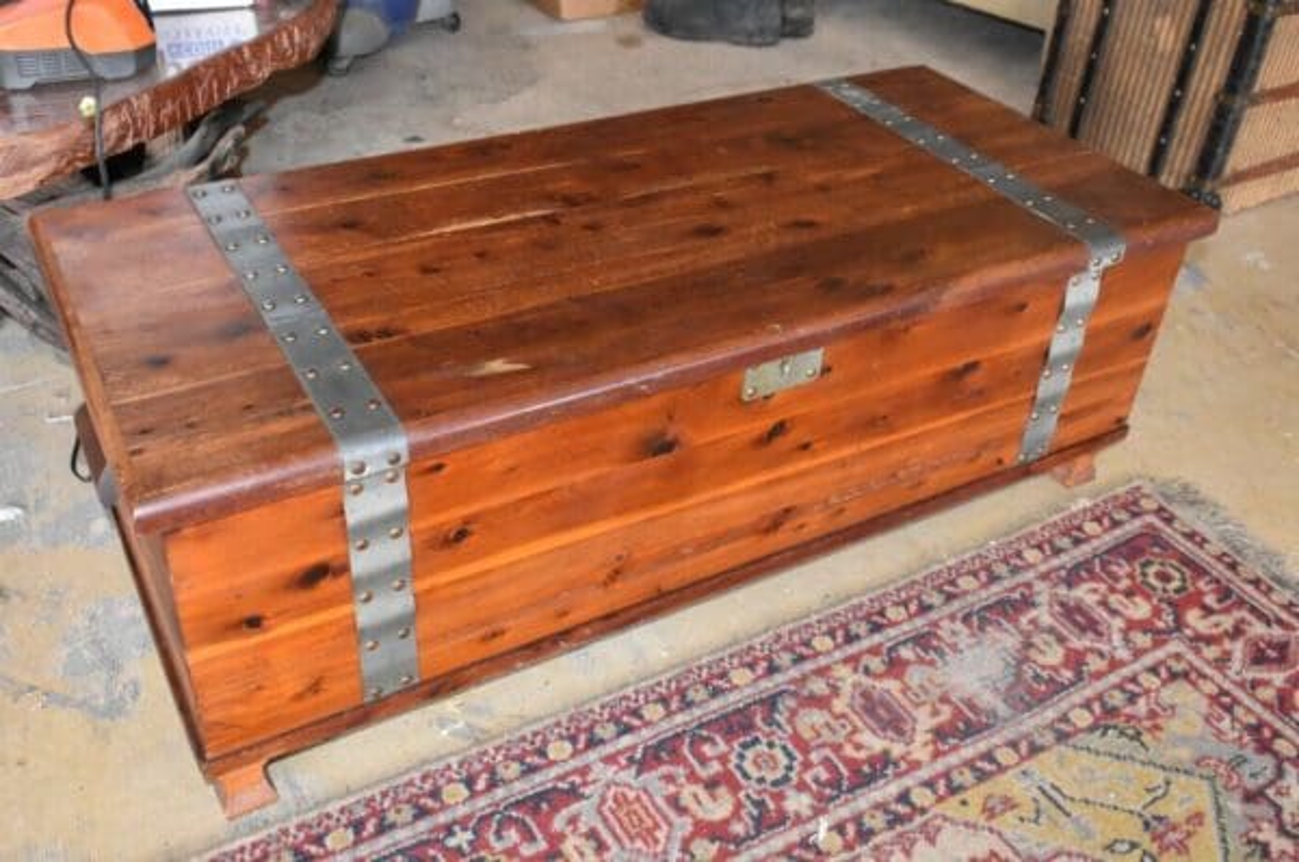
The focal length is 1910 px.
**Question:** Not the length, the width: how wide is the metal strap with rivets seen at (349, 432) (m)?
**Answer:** 0.05 m

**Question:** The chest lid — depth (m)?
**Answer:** 1.83 m

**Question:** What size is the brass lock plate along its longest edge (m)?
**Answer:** 0.08 m

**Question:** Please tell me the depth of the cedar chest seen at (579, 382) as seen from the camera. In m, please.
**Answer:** 1.67 m

